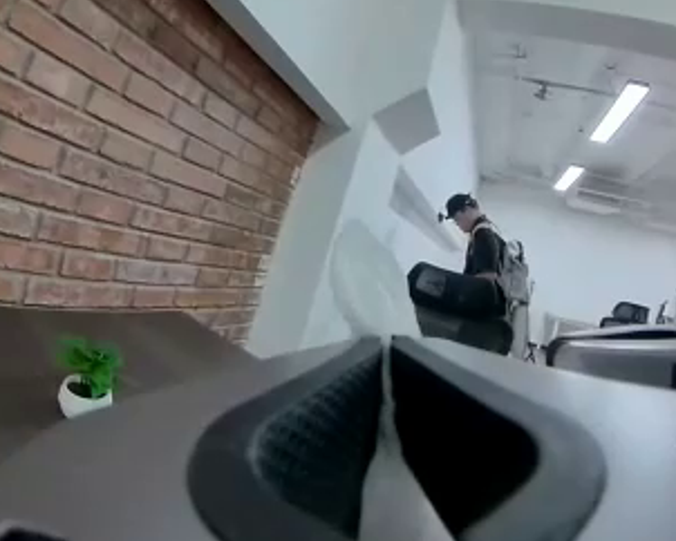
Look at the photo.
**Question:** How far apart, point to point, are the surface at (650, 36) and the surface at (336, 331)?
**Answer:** 67.3 inches.

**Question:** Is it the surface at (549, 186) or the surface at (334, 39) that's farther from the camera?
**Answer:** The surface at (549, 186).

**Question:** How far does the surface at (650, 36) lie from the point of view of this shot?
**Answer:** 30.2 inches.

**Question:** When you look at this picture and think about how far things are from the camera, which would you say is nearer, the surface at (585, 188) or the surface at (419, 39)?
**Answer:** The surface at (419, 39).

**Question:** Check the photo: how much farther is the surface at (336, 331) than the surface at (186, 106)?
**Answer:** 25.5 inches.

